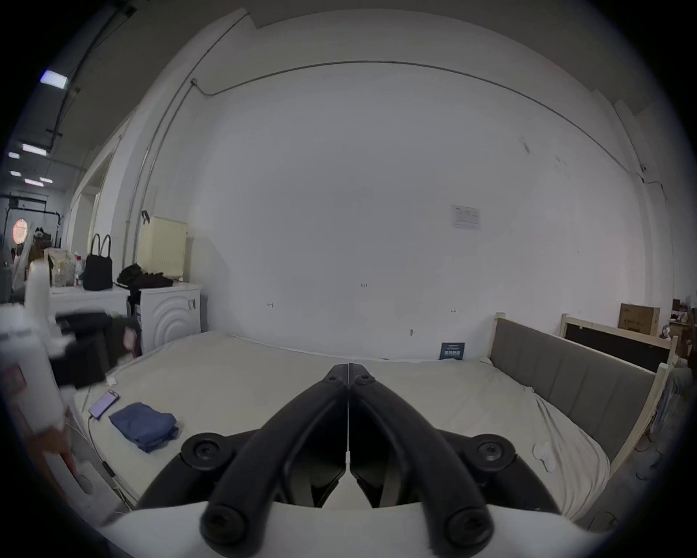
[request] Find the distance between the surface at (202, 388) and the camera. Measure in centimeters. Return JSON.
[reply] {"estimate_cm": 62.5}
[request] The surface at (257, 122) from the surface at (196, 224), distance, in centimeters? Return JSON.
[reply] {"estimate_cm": 109.6}
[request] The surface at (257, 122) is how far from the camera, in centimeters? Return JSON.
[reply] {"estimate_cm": 142.3}
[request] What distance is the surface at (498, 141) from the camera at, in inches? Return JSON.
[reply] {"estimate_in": 46.8}
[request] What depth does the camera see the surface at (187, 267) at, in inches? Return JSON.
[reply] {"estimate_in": 59.5}
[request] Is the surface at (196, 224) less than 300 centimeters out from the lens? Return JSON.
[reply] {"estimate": true}
